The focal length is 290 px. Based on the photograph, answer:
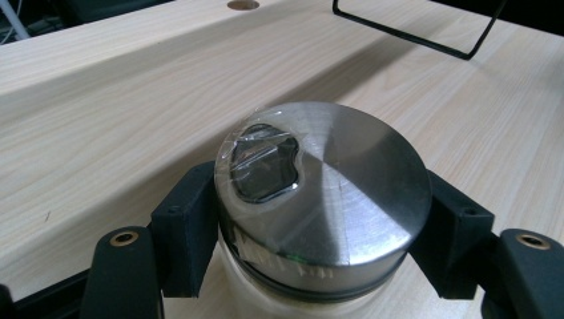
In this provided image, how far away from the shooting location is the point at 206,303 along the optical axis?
0.617ft

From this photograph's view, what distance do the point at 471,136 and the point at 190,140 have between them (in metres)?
0.310

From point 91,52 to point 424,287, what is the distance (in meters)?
0.539

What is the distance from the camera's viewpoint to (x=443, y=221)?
7.7 centimetres

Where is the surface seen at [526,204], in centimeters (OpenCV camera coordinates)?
(21.8, 4.0, 25.6)

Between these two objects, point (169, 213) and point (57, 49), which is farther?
point (57, 49)

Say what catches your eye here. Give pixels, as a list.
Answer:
- round steel lid (323, 185)

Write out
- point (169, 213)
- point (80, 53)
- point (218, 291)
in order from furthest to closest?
point (80, 53)
point (218, 291)
point (169, 213)

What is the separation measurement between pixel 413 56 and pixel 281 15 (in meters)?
0.278

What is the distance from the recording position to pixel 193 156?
289 millimetres

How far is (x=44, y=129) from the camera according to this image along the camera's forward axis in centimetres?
31.5

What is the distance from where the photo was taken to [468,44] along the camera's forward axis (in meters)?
0.500

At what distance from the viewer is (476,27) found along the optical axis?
55.9cm

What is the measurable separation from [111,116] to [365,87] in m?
0.321

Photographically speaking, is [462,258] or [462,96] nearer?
[462,258]

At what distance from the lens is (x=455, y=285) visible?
78 mm

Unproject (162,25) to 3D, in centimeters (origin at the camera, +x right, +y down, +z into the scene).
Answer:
(-22.3, -25.0, 53.6)

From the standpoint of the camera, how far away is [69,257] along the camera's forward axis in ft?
0.694
